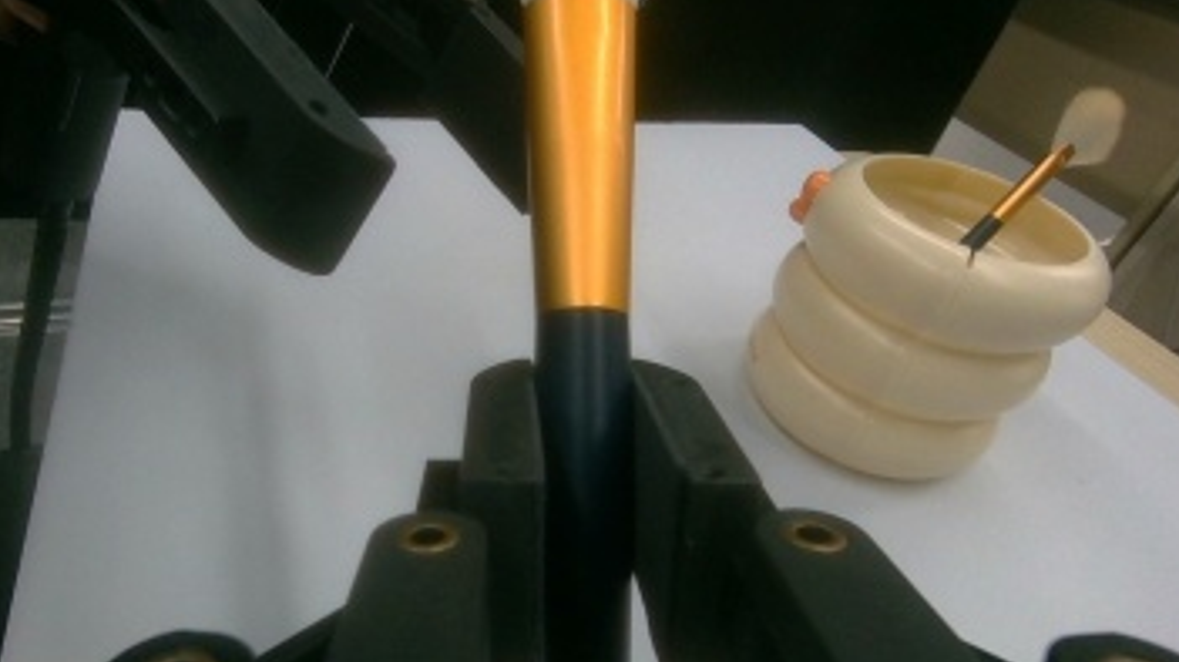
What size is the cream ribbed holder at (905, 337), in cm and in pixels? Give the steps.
Physical span ~ 12.7 cm
Opposite edges: (853, 465), (995, 180)
Apparent span = sqrt((995 - 853)**2 + (465 - 180)**2) = 318 px
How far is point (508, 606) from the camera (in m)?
0.073
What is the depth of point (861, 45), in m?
1.108
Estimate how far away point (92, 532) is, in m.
0.222
